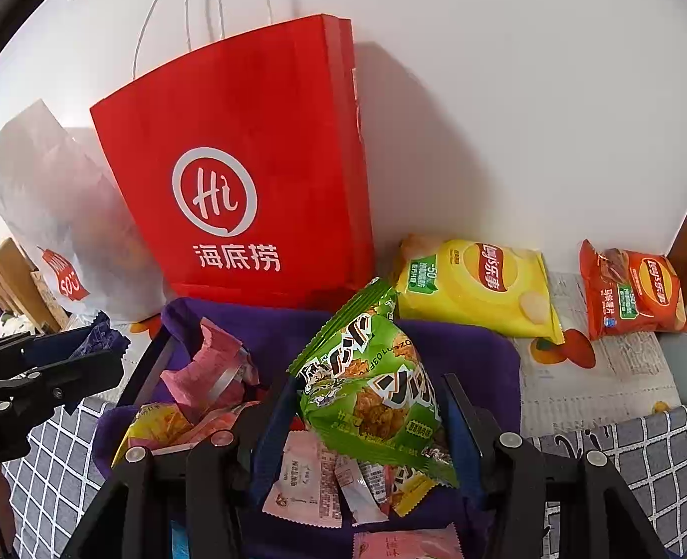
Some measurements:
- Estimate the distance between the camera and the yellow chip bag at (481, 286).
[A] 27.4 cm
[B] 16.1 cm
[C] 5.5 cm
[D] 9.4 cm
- A
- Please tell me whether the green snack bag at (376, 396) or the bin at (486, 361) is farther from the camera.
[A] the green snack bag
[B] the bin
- B
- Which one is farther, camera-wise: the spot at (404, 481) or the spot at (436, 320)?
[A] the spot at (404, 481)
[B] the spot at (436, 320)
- B
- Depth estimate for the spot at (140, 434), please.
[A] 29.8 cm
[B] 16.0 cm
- B
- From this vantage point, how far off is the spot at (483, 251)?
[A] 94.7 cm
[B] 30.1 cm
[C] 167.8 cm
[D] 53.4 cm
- B
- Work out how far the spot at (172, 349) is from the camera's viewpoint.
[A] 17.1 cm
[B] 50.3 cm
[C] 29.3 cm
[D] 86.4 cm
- C
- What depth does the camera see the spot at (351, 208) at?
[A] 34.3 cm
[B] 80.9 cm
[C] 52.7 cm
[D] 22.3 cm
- D
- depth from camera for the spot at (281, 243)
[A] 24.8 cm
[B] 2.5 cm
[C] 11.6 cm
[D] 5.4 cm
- A
